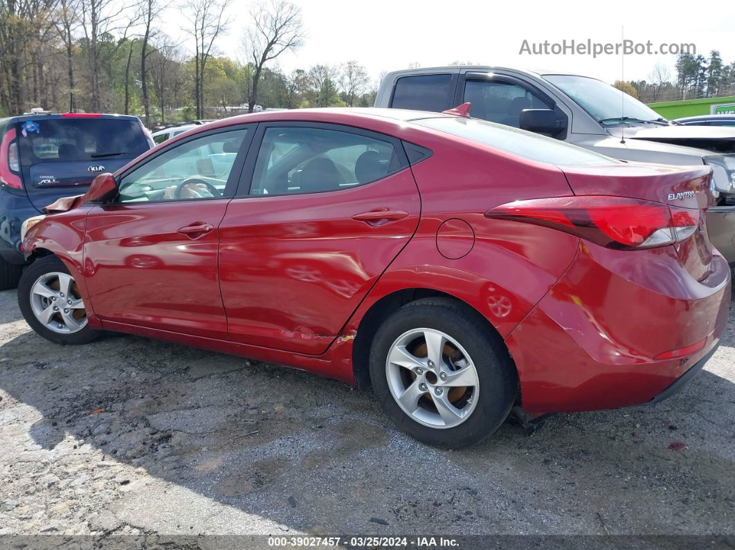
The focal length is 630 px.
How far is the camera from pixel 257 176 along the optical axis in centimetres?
346

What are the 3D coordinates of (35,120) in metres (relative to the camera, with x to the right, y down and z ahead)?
(-3.40, -1.59, 6.45)

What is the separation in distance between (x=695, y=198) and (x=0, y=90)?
125ft

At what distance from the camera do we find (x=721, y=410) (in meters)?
3.29

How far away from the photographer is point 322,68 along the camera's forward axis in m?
59.8

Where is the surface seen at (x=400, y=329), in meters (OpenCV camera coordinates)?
(0.15, 0.25, 2.91)

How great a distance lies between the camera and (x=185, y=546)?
233cm

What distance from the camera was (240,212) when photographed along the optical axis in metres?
3.40

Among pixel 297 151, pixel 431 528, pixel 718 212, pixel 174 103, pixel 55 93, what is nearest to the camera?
pixel 431 528

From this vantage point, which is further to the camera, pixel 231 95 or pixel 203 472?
pixel 231 95

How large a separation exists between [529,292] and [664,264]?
1.78 feet

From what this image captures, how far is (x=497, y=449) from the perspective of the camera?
9.69 feet

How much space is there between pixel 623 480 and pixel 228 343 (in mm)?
2175

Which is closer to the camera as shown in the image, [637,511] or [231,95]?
[637,511]

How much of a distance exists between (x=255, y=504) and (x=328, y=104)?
178ft

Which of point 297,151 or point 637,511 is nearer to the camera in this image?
point 637,511

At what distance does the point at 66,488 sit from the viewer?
275 cm

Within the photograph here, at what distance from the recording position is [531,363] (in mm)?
2590

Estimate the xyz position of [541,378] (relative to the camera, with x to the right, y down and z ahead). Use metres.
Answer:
(0.72, 0.42, 2.59)

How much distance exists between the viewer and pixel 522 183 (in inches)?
103

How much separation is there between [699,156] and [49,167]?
5.90 m

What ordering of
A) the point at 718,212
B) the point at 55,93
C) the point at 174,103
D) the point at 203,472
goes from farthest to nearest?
the point at 174,103, the point at 55,93, the point at 718,212, the point at 203,472

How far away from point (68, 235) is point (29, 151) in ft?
8.53
